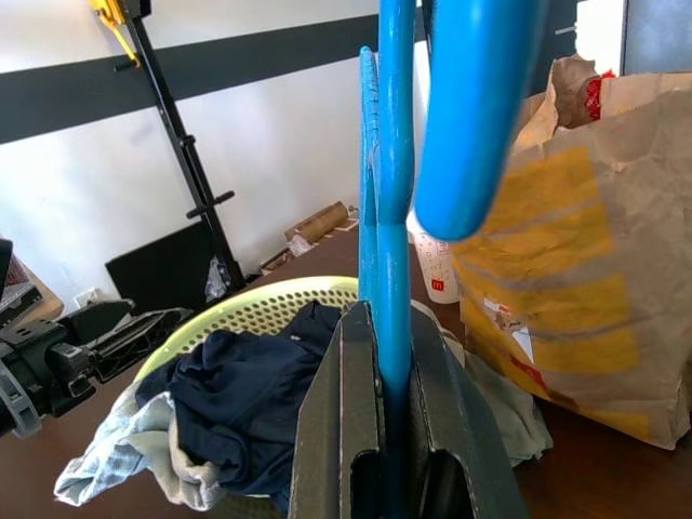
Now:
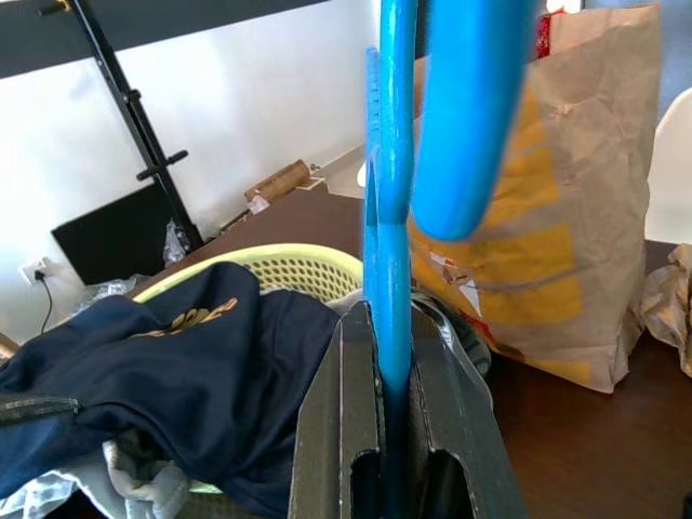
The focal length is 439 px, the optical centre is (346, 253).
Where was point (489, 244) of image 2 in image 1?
[543, 293]
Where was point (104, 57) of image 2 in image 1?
[165, 106]
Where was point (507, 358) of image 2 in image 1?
[560, 407]
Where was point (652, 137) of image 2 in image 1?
out of view
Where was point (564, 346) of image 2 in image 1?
[621, 397]
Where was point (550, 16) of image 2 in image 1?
[600, 79]
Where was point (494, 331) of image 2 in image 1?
[547, 379]
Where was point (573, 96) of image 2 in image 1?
[626, 156]
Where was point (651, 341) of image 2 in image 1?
out of view
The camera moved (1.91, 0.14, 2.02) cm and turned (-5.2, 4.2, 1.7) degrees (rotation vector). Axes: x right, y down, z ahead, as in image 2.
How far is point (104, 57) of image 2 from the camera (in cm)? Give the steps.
Match in image 1: (165, 106)
Lens distortion: small
Corrected for the turn = (165, 106) rotated by (5.2, -4.2, -1.7) degrees = (113, 60)
Parallax in x = 113 - 104 = 9 px, too small to triangulate
Estimated depth: about 123.1 cm
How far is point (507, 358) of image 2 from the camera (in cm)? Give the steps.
Match in image 1: (560, 407)
Lens distortion: small
Corrected for the turn = (560, 407) rotated by (5.2, -4.2, -1.7) degrees = (520, 354)
Parallax in x = 520 - 507 = 13 px
Pixels from centre = 520 - 346 = 174 px
Depth = (focal length * move right - pixels from centre * move ahead) / parallax = (439 * 1.91 - 174 * 2.02) / 13 = (838.49 - 351.48) / 13 = 487.01 / 13 = 37.5 cm
